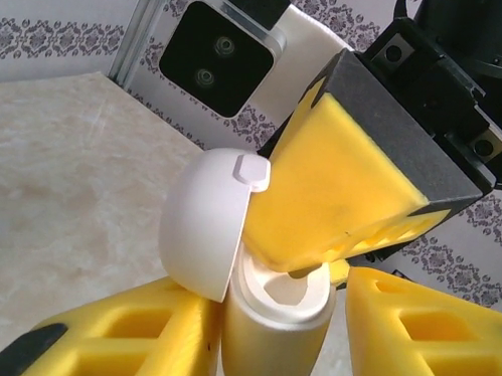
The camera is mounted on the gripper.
<question>How long would the lid at (207, 200) be if I held it up to a ruler?</question>
<answer>Estimated 29 mm.</answer>
<question>Estimate depth: the lid at (207, 200).</question>
<answer>The depth is 72 mm.</answer>
